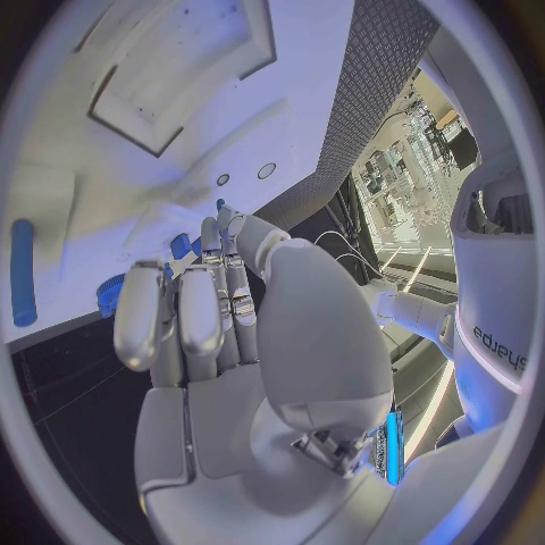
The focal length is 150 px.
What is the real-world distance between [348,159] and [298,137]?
0.626 ft

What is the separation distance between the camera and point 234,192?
0.515 feet

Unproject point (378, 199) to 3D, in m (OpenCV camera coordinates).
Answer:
(2.583, -1.352, 2.864)

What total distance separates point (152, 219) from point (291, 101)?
13.6 centimetres

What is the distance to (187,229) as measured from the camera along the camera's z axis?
0.526ft

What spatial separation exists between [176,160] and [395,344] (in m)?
4.70

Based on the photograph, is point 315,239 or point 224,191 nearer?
point 224,191

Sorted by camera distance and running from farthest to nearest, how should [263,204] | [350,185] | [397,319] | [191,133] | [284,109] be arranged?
[350,185] > [397,319] > [263,204] > [284,109] > [191,133]

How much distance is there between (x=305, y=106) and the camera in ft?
0.32

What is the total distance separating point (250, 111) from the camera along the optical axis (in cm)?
7.8

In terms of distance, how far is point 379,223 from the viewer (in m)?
3.11

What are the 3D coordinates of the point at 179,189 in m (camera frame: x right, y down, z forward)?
(-0.069, -0.052, 0.103)

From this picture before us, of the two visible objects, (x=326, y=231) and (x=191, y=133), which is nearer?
(x=191, y=133)

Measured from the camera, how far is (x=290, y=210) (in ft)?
1.25

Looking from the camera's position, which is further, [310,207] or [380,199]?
[380,199]

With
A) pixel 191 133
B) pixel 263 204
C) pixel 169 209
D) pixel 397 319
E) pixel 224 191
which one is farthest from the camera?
pixel 397 319

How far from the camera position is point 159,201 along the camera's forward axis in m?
0.10

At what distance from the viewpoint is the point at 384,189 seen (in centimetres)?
257.3

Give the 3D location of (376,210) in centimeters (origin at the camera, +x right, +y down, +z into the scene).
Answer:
(262.9, -118.5, 304.7)

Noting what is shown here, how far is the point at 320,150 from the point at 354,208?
21.09 inches

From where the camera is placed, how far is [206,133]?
0.07 m

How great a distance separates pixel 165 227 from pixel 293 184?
0.20 metres

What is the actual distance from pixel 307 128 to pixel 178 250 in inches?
6.77
